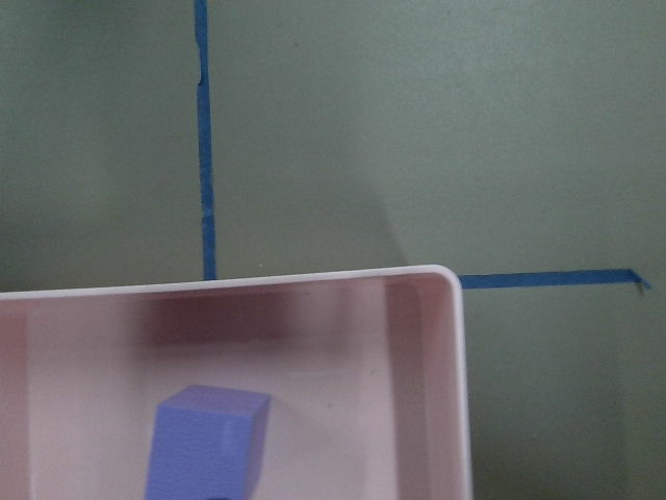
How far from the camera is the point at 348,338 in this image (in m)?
0.356

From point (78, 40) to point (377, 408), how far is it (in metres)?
0.374

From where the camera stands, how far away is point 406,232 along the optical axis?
0.359m

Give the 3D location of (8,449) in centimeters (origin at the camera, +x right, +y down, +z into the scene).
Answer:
(-24.1, 14.9, 35.5)

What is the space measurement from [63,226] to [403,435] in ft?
1.006

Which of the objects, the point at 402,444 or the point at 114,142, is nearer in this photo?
the point at 402,444

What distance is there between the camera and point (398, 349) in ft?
1.159

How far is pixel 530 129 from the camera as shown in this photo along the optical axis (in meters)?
0.357

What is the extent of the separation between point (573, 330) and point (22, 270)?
1.388 feet

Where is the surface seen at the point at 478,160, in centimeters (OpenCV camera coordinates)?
(10.7, -6.5, 35.8)

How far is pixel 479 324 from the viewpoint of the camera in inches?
13.84

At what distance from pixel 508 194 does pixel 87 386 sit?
350 millimetres

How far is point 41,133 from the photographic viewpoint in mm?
386

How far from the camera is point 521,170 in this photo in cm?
35.6

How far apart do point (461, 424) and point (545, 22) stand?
298 mm

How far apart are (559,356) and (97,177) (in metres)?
0.376

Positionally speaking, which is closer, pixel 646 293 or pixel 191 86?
pixel 646 293

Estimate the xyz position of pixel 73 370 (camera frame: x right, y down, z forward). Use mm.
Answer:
(-201, 94, 370)

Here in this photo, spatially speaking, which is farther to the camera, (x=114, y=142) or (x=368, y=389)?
(x=114, y=142)

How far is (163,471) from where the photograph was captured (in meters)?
0.299

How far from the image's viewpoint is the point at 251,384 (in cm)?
35.9
